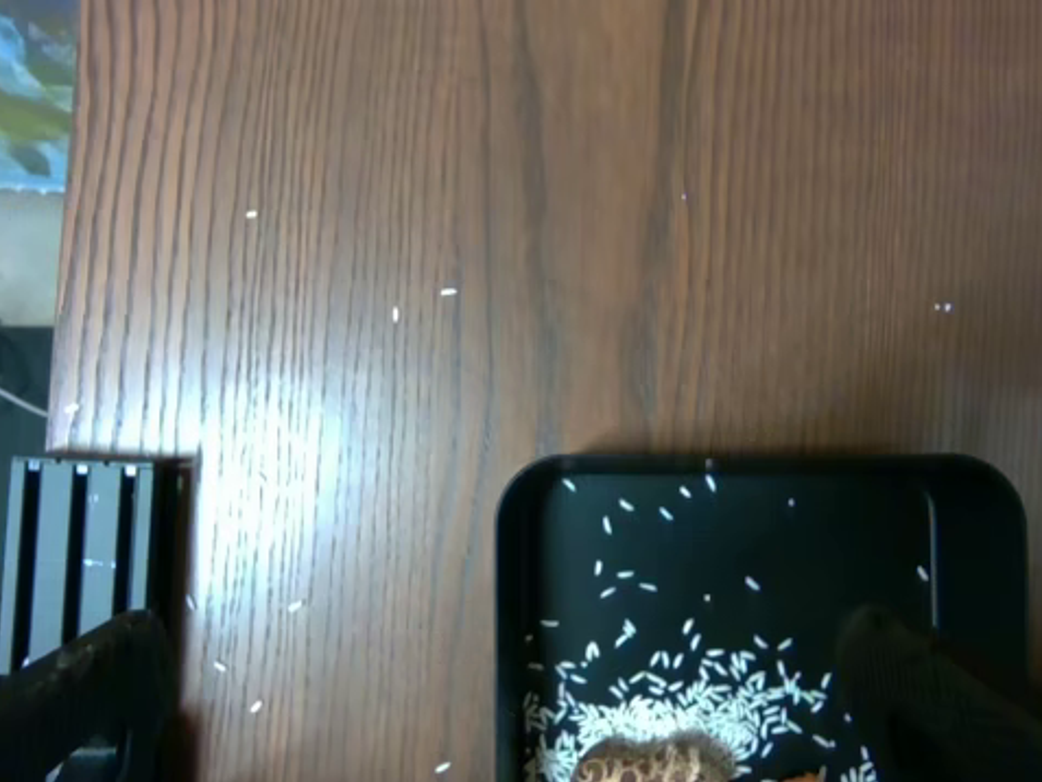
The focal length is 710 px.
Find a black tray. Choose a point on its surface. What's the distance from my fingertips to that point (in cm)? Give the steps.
Where the fingertips would meet: at (498, 646), depth ≈ 9.5 cm
Black tray: at (818, 525), depth ≈ 28.6 cm
Ahead = object depth - fingertip depth = 28.6 - 9.5 = 19.1 cm
Right of the fingertips ≈ 12.8 cm
Down from the fingertips ≈ 1.9 cm
Straight-line distance = sqrt(ahead^2 + right^2 + down^2) = sqrt(19.1^2 + 12.8^2 + 1.9^2) = 23.1 cm
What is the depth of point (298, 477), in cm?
29.8
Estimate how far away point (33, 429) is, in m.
1.133
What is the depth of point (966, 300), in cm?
29.1
